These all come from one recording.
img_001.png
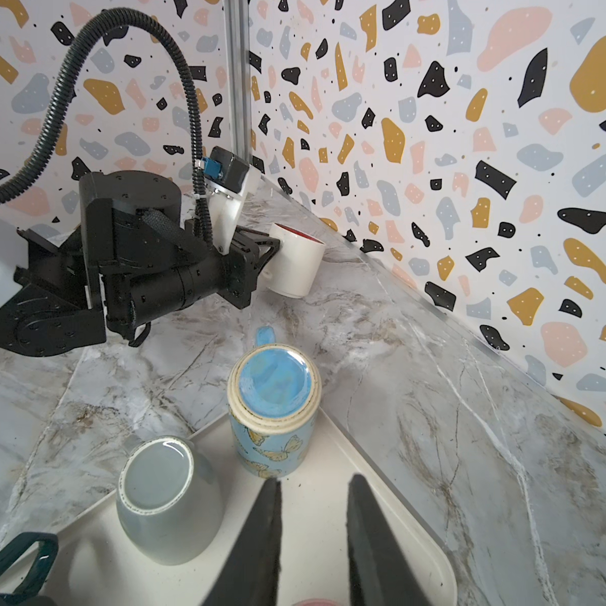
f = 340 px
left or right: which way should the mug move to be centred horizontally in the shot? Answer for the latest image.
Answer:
Right.
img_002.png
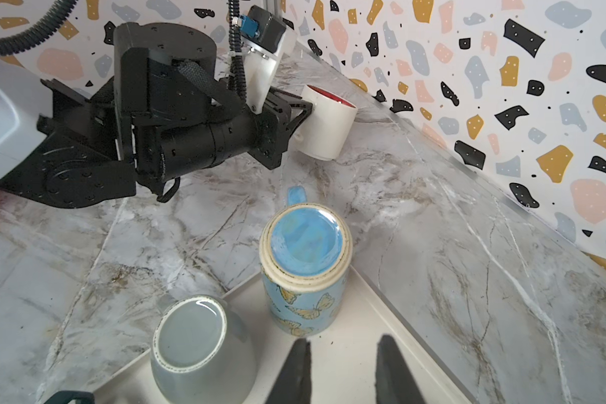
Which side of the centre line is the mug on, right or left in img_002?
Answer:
Left.
